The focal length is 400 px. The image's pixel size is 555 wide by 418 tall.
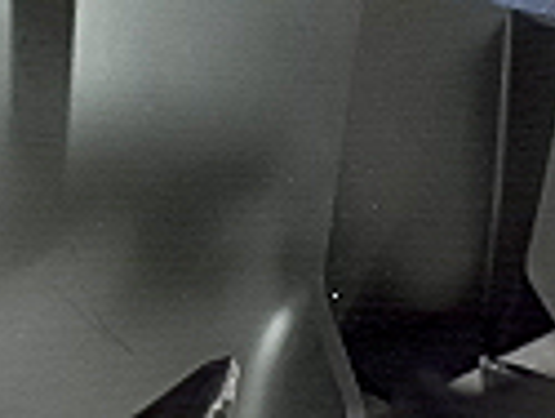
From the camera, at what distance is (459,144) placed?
0.291 m

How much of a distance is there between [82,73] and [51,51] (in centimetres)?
1.1

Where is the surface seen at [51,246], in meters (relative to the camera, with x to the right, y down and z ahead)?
(-0.082, 0.014, 0.145)

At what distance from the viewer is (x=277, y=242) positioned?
0.622 ft

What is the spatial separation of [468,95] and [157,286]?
0.257 m

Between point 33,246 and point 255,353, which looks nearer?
point 33,246

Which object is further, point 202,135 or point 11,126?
point 202,135

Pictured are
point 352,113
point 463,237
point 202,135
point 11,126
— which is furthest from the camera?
point 463,237

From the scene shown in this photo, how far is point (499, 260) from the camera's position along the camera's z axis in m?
0.310

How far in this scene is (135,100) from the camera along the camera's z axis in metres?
0.151

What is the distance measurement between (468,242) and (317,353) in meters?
0.176

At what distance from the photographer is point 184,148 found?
16.3cm

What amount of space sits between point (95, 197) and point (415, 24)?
0.230 m

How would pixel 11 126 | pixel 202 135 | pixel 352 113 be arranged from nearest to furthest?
pixel 11 126 → pixel 202 135 → pixel 352 113

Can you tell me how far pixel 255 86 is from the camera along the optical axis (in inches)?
6.80

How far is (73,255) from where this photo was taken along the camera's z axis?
150 mm

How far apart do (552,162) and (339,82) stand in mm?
202

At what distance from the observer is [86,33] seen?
0.140 m

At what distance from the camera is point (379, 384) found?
0.223m

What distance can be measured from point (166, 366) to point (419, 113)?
0.723 feet

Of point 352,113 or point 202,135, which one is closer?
point 202,135

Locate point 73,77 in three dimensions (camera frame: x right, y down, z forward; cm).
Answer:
(-7.0, -4.5, 14.0)

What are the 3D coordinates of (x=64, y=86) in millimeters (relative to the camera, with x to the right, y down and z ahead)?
(-73, -42, 139)
